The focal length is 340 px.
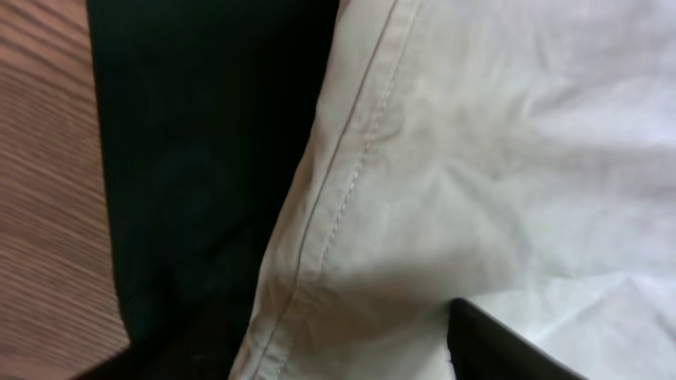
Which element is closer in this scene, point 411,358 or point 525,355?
point 525,355

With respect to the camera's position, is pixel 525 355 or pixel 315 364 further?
pixel 315 364

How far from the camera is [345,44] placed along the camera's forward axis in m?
0.081

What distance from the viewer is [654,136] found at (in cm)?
9.4

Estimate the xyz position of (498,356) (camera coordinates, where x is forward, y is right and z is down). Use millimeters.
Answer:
(67, 31, 32)

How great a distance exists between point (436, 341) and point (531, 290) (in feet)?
0.107

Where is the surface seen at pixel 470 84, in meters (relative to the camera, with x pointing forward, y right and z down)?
(0.091, 0.035, -0.028)

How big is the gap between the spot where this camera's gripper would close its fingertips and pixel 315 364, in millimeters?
16

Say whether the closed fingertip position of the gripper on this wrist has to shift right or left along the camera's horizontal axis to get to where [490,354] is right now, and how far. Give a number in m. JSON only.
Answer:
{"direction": "right", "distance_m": 0.032}

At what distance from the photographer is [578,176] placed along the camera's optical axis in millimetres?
96

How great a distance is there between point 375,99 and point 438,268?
0.047 metres

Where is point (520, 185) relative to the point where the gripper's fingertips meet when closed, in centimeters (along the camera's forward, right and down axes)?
(0.0, 5.2, -3.6)

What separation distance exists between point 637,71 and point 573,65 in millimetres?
17

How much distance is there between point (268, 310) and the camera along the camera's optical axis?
0.087m

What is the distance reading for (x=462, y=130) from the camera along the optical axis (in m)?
0.091

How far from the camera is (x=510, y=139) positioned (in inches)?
3.69

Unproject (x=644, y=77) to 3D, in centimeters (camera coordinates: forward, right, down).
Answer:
(9.2, 8.3, -3.1)

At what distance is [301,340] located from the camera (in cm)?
9.2

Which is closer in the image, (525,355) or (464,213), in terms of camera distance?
(525,355)

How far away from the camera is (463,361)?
8.4cm

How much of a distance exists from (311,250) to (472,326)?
0.136ft

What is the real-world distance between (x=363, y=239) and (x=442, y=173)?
0.027m

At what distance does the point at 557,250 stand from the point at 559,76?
0.161 ft

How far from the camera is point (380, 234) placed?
88 millimetres
